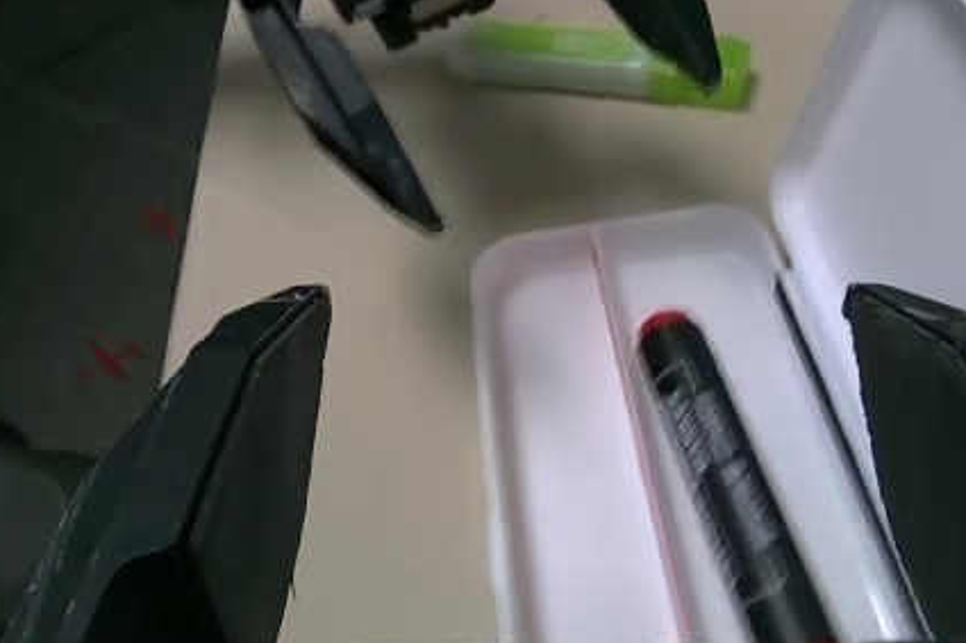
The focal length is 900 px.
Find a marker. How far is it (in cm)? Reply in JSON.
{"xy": [787, 621], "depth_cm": 17.8}
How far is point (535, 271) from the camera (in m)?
0.265
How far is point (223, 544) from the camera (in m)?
0.082
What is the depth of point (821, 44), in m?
0.330
